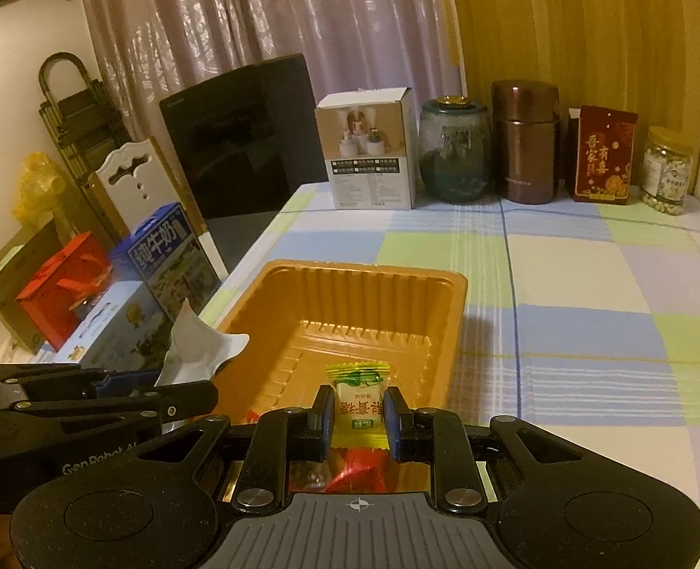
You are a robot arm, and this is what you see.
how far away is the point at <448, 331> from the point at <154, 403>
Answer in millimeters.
215 mm

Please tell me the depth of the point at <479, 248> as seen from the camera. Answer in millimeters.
457 mm

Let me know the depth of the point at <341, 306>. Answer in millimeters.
373 mm

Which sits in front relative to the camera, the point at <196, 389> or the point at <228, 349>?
the point at <196, 389>

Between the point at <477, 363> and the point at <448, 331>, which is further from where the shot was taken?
the point at <477, 363>

